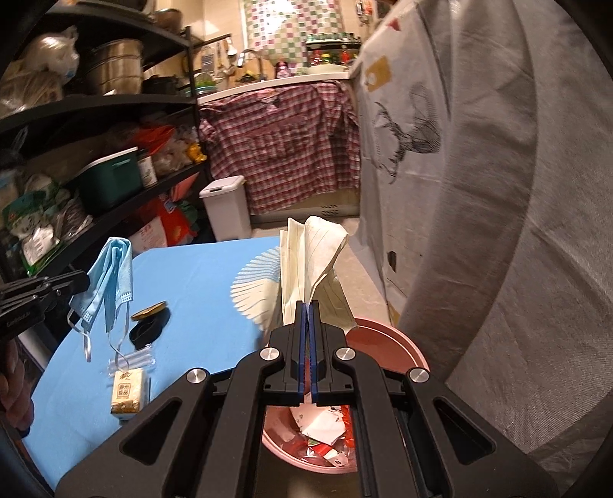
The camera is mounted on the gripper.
Q: From where this photo was taken, how far away is point x=333, y=387?
A) 6.6 cm
B) 11.9 cm
A: A) 6.6 cm
Q: Tell me the distance from the viewpoint to point x=295, y=112.
A) 103.9 cm
B) 74.1 cm
C) 145.8 cm
A: A) 103.9 cm
Q: Depth estimate for point x=198, y=242, please.
A) 181.0 cm
B) 111.8 cm
A: B) 111.8 cm
